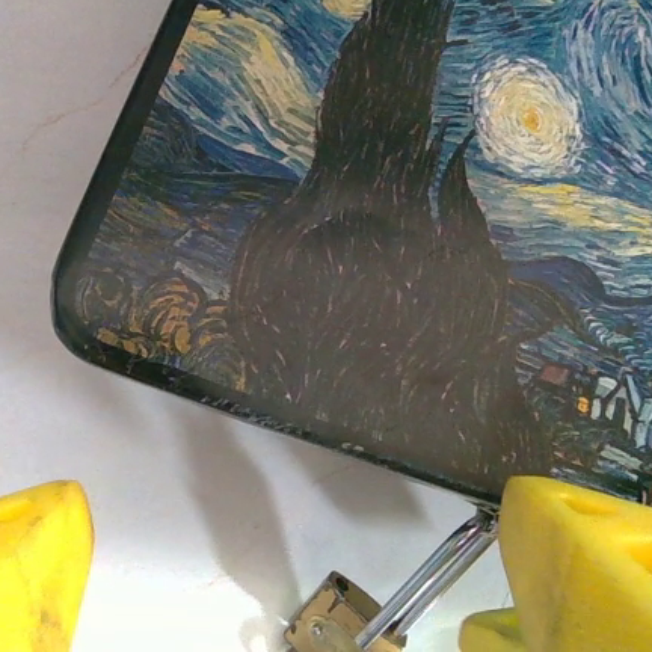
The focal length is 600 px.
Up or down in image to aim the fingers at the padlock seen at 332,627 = down
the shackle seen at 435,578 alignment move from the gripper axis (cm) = right by 3.8, then down by 6.6
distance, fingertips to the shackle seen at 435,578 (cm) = 8.5
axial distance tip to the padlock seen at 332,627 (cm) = 5.2
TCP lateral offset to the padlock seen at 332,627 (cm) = right by 1.3
